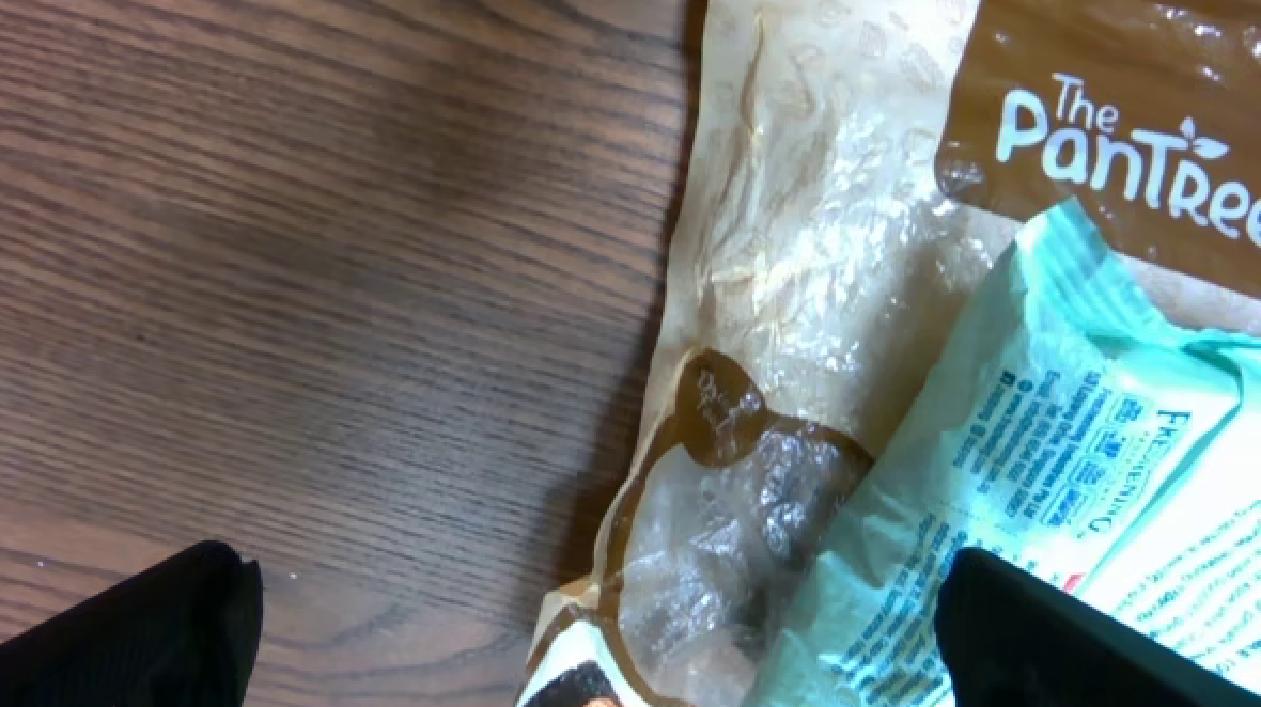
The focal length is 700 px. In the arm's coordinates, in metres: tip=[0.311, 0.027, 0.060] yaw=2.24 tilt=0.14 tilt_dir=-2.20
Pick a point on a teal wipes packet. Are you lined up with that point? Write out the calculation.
Teal wipes packet: pixel (1069, 462)
Where the gripper would land: (587, 391)
Error right in the picture ≈ 0.066 m
Error up in the picture ≈ 0.018 m (as if seen from straight overhead; perspective puts the point's pixel below the landing spot)
Picture right, in the arm's axes = (cos(yaw), sin(yaw)) = (cos(2.24), sin(2.24)) = (-0.620, 0.784)
Picture up, in the arm's axes = (-sin(yaw), cos(yaw)) = (-0.784, -0.620)
Move = error right · picture right + error up · picture up = 0.066 · (-0.620, 0.784) + 0.018 · (-0.784, -0.620) = (-0.055, 0.041) m
Target = tip + move = (0.311, 0.027) + (-0.055, 0.041) = (0.256, 0.068) m
Length of the move = √((-0.055)² + 0.041²) = 0.069 m
Lined up (within 0.02 m)? 0.069 ≥ 0.02, so no
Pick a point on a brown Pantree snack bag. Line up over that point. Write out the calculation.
Brown Pantree snack bag: pixel (945, 90)
Where the gripper would land: (587, 391)
Error right in the picture ≈ 0.059 m
Error up in the picture ≈ 0.066 m
Picture right, in the arm's axes = (cos(yaw), sin(yaw)) = (cos(2.24), sin(2.24)) = (-0.620, 0.784)
Picture up, in the arm's axes = (-sin(yaw), cos(yaw)) = (-0.784, -0.620)
Move = error right · picture right + error up · picture up = 0.059 · (-0.620, 0.784) + 0.066 · (-0.784, -0.620) = (-0.088, 0.005) m
Target = tip + move = (0.311, 0.027) + (-0.088, 0.005) = (0.223, 0.032) m
Length of the move = √((-0.088)² + 0.005²) = 0.088 m
Lined up before the move (within 0.02 m)? 0.088 ≥ 0.02, so no
